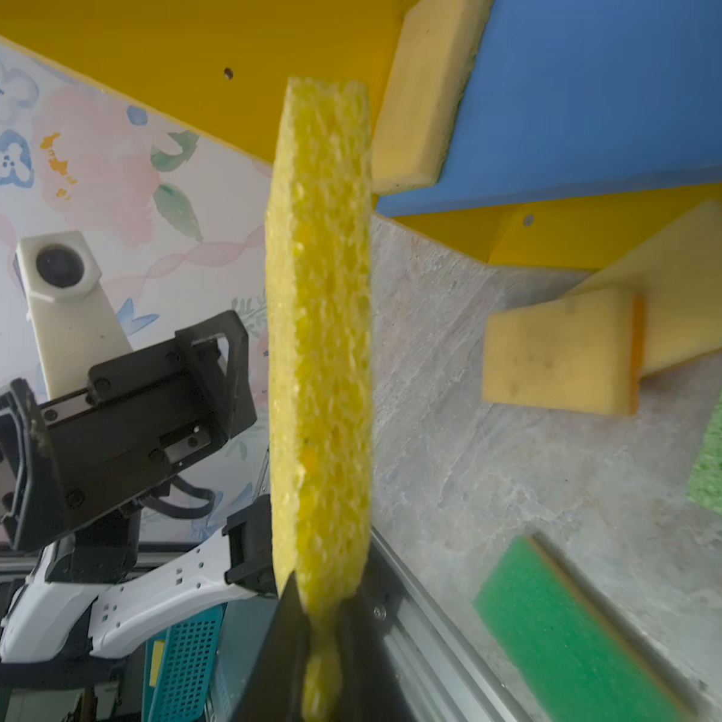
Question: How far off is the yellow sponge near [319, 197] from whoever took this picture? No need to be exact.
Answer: About 3 in

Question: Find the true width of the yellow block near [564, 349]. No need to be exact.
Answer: About 3 in

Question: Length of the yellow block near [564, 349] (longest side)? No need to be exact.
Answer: About 4 in

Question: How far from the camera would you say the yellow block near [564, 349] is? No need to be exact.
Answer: About 10 in

